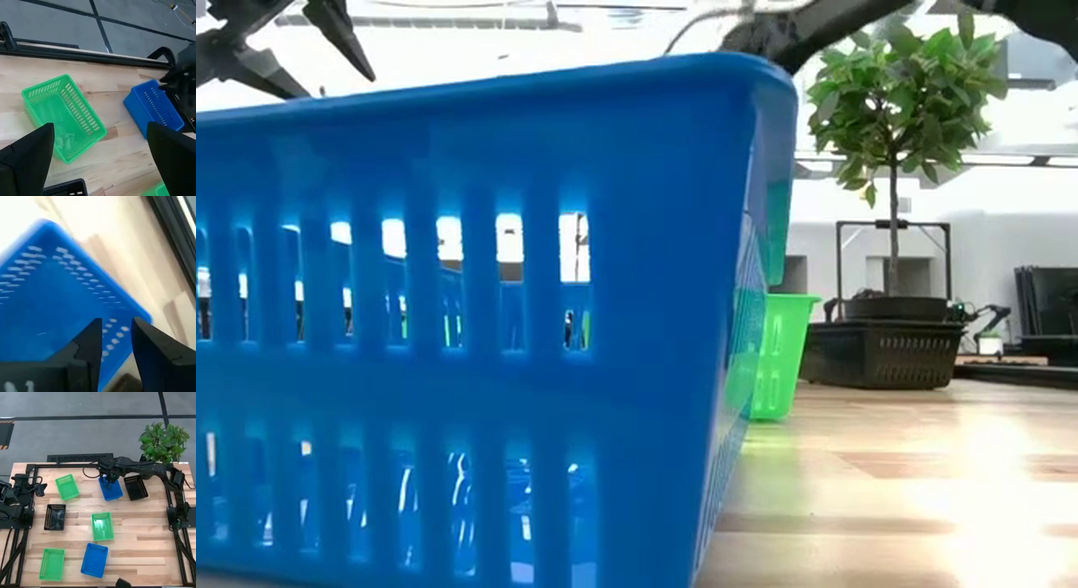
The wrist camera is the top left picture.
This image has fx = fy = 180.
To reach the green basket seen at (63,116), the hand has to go left.
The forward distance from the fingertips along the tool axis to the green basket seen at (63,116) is 0.259 meters.
